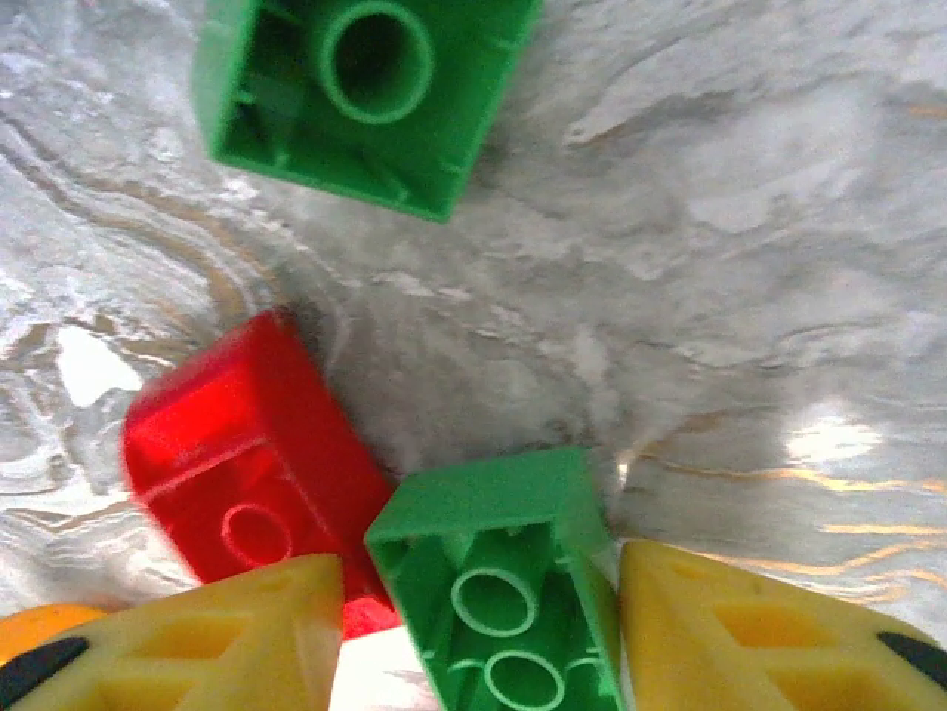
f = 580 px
> Starting at the red lego @ <247, 462> in the picture, which direction, right or left, leads horizontally to the green lego @ <491, 551>?
right
> Would sliding the red lego @ <247, 462> leftward in the image start closing the horizontal gap to the green lego @ <491, 551>?
no
